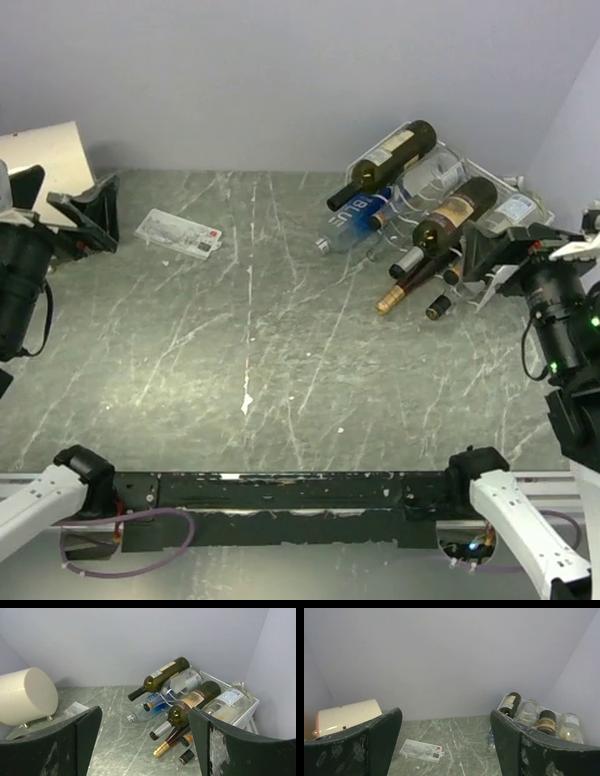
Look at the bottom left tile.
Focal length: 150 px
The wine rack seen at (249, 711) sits 45 cm from the gripper's fingertips.
